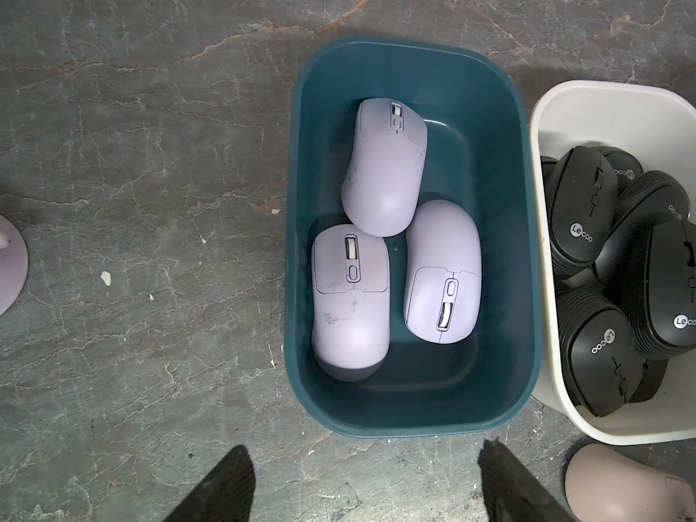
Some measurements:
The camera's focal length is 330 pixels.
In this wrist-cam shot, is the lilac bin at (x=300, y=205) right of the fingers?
no
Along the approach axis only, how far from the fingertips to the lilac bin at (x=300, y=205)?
approximately 15.1 cm
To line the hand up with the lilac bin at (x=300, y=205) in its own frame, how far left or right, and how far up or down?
left 4.4 cm, up 3.3 cm
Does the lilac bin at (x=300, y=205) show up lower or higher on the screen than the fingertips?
higher
